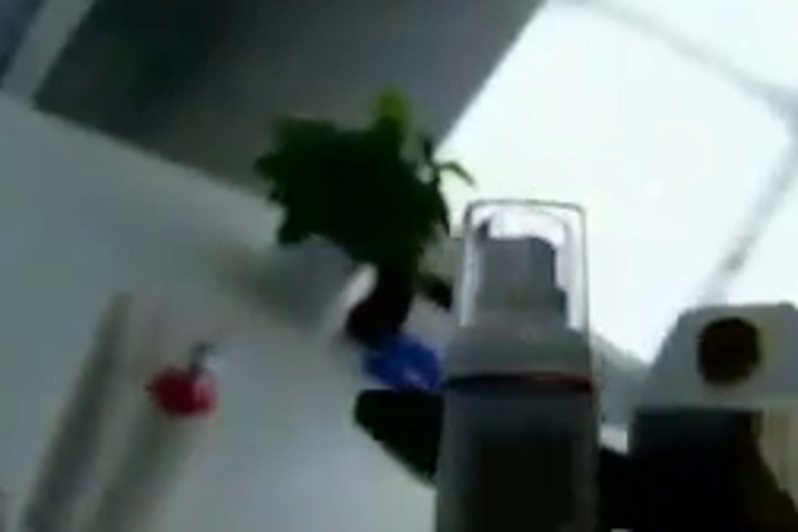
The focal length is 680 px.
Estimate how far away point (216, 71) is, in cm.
281.7
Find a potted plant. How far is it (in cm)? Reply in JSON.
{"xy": [356, 188], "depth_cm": 105.7}
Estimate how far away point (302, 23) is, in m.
2.755
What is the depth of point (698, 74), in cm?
238.9
